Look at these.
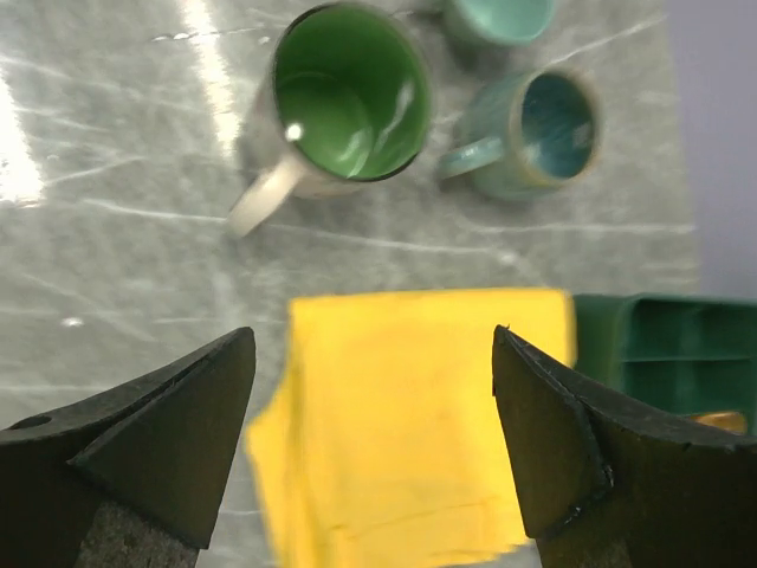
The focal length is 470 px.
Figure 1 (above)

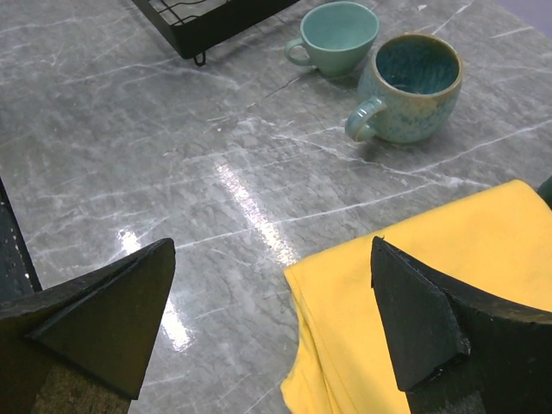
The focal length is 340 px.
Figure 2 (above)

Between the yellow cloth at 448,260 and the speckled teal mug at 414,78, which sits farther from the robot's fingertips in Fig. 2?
The speckled teal mug.

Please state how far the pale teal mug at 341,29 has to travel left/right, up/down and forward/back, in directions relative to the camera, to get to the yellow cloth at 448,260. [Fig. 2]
Right: 7.9 centimetres, then down: 28.0 centimetres, then back: 12.5 centimetres.

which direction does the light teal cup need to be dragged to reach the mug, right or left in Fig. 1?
Left.

